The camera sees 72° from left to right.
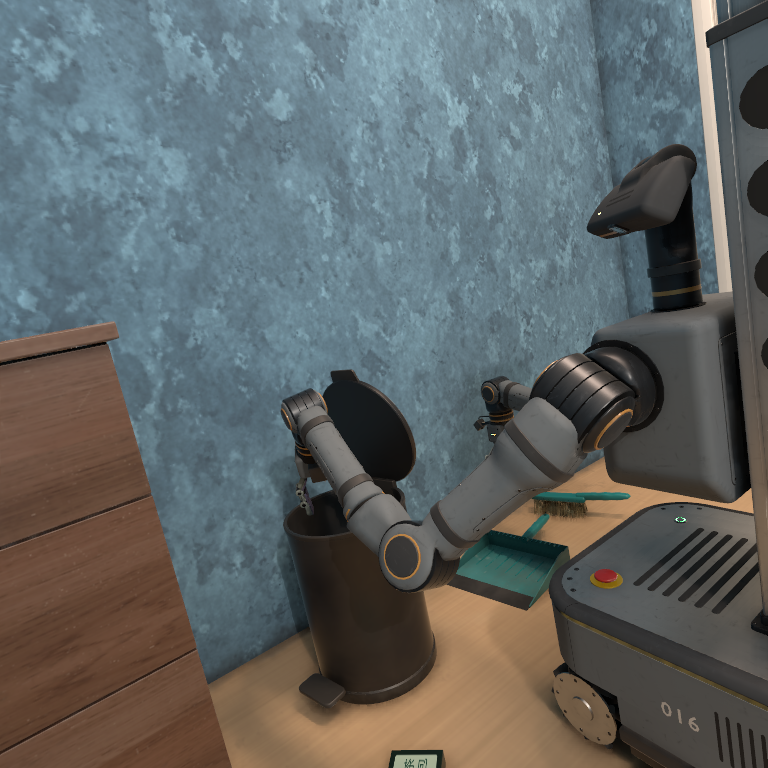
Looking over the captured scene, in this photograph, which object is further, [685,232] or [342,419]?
[342,419]

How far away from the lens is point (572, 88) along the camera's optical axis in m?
1.80

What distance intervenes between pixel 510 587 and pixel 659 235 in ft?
2.92

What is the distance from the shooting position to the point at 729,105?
548 millimetres

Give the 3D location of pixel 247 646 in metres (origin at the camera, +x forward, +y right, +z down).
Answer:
(1.201, -0.309, 0.595)

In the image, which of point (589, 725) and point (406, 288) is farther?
point (406, 288)

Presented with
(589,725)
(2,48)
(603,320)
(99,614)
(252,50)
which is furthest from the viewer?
(603,320)

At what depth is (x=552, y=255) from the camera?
1.76 meters

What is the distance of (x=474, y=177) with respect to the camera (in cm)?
155.6

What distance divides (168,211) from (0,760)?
0.92 meters

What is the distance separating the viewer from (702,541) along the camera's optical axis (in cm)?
86.8

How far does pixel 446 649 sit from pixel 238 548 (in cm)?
49.8

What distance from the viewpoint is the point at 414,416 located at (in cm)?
145.3

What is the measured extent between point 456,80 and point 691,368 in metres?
1.24

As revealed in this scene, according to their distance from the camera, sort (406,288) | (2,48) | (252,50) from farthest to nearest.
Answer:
(406,288) → (252,50) → (2,48)

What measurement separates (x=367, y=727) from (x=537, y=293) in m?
1.31

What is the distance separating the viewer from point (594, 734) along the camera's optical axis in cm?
81.8

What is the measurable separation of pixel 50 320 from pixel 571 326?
1524 mm

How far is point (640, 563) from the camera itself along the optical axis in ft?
2.78

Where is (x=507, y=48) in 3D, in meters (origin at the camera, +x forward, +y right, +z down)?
(1.619, 0.377, -1.024)

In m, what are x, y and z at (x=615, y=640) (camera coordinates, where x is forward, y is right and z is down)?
(0.723, 0.316, 0.350)

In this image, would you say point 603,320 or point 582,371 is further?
point 603,320

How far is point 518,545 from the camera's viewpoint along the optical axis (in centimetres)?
142.3
